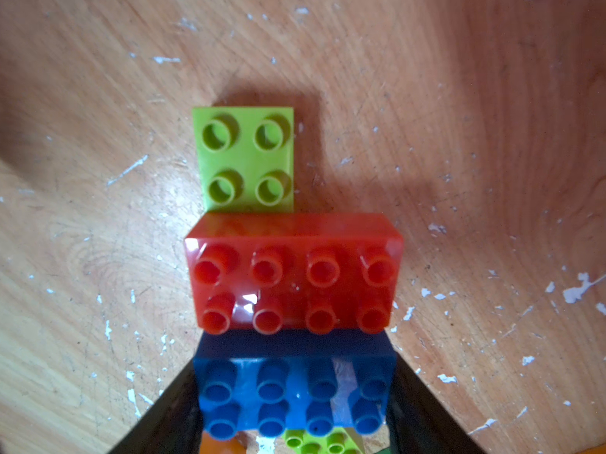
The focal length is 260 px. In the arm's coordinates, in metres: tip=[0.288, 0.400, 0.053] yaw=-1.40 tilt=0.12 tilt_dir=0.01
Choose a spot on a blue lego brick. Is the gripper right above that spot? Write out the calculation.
Blue lego brick: pixel (292, 379)
Spot straight below the gripper: (297, 303)
Offset right in the picture ≈ -0.002 m
Offset up in the picture ≈ 0.011 m, after correcting for the viewing angle (in raw pixels, the point is below the landing spot)
Picture right, in the arm's axes = (cos(yaw), sin(yaw)) = (cos(-1.40), sin(-1.40)) = (0.170, -0.985)
Picture up, in the arm's axes = (-sin(yaw), cos(yaw)) = (0.985, 0.170)
Move = offset right × picture right + offset up × picture up = -0.002 × (0.170, -0.985) + 0.011 × (0.985, 0.170) = (0.010, 0.004) m
Goal = tip + move = (0.288, 0.400) + (0.010, 0.004) = (0.298, 0.404) m
Length of the move = √(0.010² + 0.004²) = 0.011 m
Lined up (within 0.02 m)? 0.011 < 0.02, so yes
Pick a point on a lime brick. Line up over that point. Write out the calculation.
Lime brick: pixel (244, 137)
Spot straight below the gripper: (297, 303)
Offset right in the picture ≈ -0.017 m
Offset up in the picture ≈ 0.076 m
Picture right, in the arm's axes = (cos(yaw), sin(yaw)) = (cos(-1.40), sin(-1.40)) = (0.170, -0.985)
Picture up, in the arm's axes = (-sin(yaw), cos(yaw)) = (0.985, 0.170)
Move = offset right × picture right + offset up × picture up = -0.017 × (0.170, -0.985) + 0.076 × (0.985, 0.170) = (0.072, 0.030) m
Goal = tip + move = (0.288, 0.400) + (0.072, 0.030) = (0.360, 0.430) m
Length of the move = √(0.072² + 0.030²) = 0.078 m
Lined up to begin with (within 0.02 m)? 0.078 ≥ 0.02, so no
